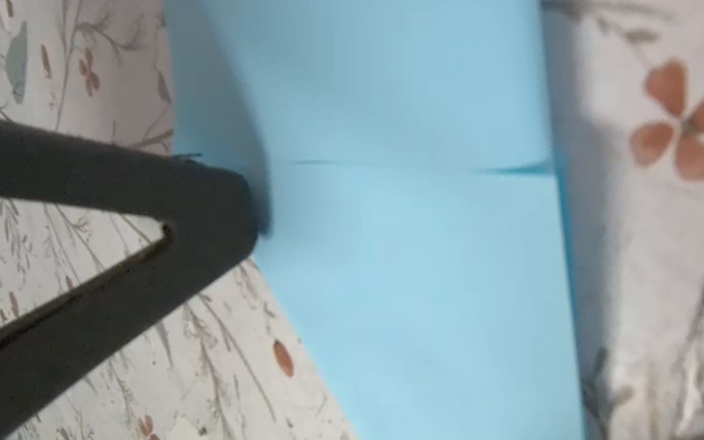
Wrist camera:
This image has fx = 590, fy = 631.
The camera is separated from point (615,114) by 6.7 cm.
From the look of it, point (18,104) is 23.9 cm from the camera.
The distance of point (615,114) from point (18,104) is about 22.4 cm.
